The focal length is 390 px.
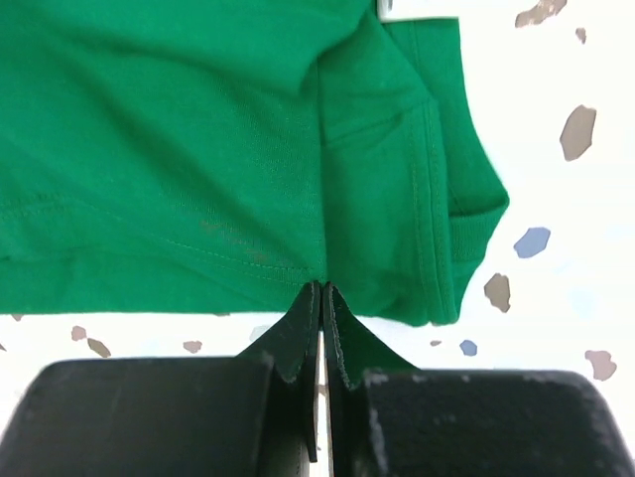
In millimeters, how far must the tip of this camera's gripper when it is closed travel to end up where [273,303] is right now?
34

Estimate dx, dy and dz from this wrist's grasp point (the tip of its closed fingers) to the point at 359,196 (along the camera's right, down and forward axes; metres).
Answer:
(0.015, -0.037, 0.006)

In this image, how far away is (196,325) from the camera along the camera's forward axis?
0.626 feet

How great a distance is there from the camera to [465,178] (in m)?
0.149

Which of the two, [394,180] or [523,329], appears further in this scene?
[523,329]

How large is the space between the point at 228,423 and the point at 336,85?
134 mm

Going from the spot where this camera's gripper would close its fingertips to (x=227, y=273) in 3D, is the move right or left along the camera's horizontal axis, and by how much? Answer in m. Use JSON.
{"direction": "left", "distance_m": 0.041}

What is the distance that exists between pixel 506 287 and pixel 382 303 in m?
0.055

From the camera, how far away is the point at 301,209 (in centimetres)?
15.4

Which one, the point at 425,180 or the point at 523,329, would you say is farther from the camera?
the point at 523,329

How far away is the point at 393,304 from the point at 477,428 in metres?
0.140

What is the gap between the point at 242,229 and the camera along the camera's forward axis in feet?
0.526

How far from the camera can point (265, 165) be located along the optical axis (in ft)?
0.496

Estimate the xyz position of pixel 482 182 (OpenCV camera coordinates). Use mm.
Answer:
(60, -24, 149)

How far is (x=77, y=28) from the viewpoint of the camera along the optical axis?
0.135 meters

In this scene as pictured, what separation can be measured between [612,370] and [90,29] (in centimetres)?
25.7

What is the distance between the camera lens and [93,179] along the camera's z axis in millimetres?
152

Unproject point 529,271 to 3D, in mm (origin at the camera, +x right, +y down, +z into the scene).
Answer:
(88, 12, 167)

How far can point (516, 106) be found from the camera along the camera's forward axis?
0.146 meters

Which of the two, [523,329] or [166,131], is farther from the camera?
[523,329]

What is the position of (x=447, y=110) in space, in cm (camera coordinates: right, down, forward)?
(4.6, -5.0, 14.5)

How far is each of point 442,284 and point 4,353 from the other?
0.229 meters

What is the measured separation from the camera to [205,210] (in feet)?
0.520

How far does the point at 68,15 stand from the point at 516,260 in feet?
0.635

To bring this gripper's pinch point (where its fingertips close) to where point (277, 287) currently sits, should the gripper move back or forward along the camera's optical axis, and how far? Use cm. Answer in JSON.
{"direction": "forward", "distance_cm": 2.0}
